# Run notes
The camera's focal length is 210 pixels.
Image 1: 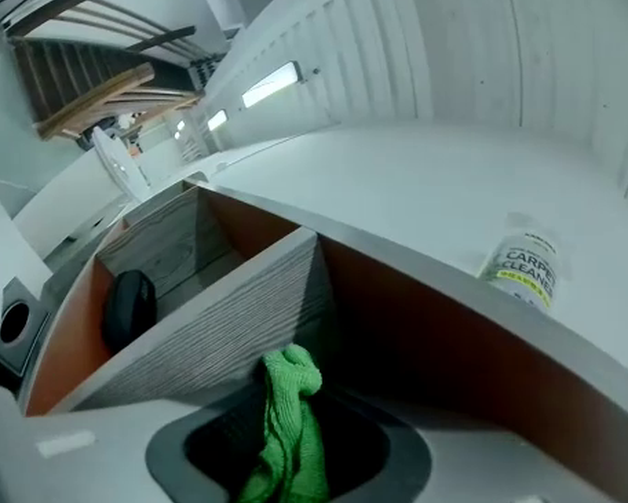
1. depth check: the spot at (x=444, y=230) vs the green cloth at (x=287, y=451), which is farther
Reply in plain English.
That would be the spot at (x=444, y=230).
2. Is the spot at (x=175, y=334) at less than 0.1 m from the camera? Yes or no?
Yes.
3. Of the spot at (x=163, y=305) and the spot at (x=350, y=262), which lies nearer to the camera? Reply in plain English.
It's the spot at (x=350, y=262).
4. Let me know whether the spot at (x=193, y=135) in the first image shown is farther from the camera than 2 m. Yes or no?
Yes.
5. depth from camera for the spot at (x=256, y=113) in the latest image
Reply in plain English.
It's 2.410 m away.
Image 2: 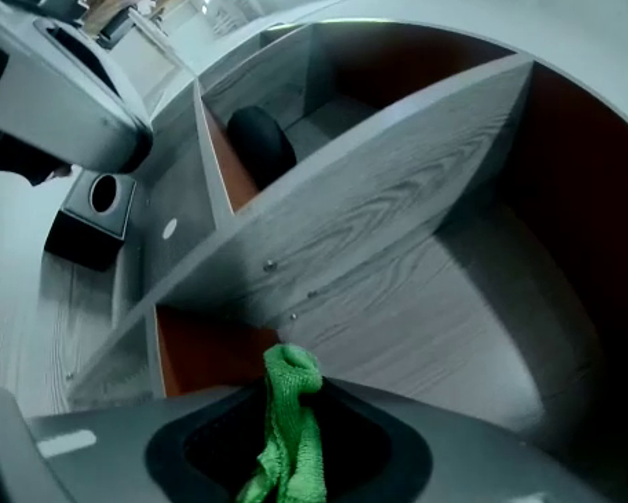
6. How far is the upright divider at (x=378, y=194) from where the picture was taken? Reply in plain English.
Somewhere near 0.112 m.
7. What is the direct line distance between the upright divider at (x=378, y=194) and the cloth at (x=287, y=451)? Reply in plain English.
It's about 0.130 m.
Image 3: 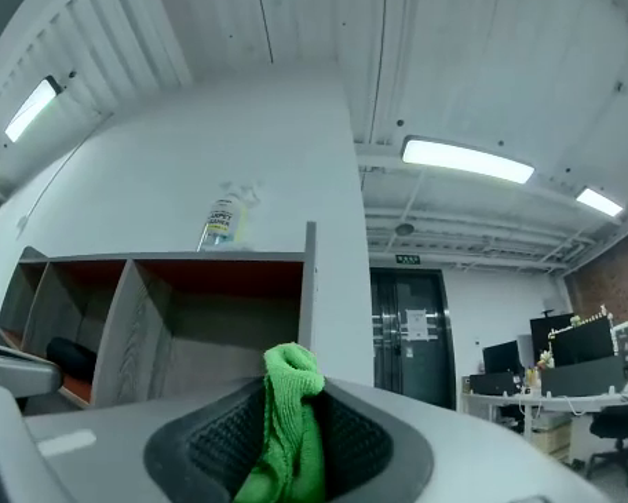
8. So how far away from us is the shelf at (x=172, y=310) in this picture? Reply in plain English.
Roughly 0.312 m.
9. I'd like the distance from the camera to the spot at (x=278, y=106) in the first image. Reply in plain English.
Roughly 2.090 m from the viewpoint.
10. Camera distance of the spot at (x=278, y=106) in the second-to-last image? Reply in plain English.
The depth is 0.323 m.
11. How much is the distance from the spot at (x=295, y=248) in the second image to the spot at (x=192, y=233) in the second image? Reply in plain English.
Roughly 0.314 m in a straight line.
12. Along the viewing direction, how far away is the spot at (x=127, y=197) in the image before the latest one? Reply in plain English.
About 0.326 m from the camera.
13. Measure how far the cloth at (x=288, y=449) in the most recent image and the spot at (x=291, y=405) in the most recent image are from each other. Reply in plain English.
My estimate is 0.021 m.
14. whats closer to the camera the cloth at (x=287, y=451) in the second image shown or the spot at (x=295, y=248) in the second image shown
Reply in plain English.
The nearer one is the cloth at (x=287, y=451) in the second image shown.
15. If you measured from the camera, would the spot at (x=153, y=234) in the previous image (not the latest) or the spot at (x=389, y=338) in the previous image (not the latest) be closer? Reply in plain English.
That's the spot at (x=389, y=338) in the previous image (not the latest).
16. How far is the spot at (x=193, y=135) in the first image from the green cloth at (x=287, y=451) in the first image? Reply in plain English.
Estimated: 5.073 m.
